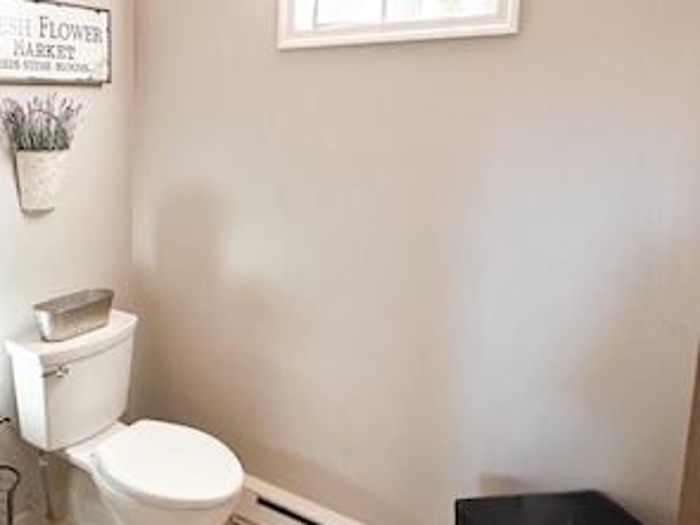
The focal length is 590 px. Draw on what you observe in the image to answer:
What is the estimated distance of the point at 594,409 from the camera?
1711 millimetres

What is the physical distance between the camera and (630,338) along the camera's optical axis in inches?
64.7

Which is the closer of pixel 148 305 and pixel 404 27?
pixel 404 27

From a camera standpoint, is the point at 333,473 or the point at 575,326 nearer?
the point at 575,326

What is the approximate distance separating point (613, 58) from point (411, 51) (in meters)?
0.47

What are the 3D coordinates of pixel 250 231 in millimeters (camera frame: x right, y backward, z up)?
(-354, -1996, 114)

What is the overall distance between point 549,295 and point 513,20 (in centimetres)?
70

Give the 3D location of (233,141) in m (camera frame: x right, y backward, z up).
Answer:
(-0.41, -1.95, 0.42)

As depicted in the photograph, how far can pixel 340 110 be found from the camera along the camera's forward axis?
5.90 ft

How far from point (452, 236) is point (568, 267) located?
282 millimetres

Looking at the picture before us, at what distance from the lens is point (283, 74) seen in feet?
6.02

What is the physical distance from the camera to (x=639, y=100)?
1.52 m

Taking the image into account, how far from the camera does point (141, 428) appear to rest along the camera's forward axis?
1.87 m

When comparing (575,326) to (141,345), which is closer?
(575,326)

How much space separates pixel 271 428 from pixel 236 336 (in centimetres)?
34

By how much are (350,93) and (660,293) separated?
91cm

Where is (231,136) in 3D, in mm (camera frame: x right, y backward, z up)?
(-414, -1950, 436)

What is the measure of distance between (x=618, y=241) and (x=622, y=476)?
0.57 m

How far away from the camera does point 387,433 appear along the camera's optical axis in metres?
1.97

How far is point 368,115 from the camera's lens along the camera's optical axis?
1773 millimetres

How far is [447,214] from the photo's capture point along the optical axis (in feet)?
5.73
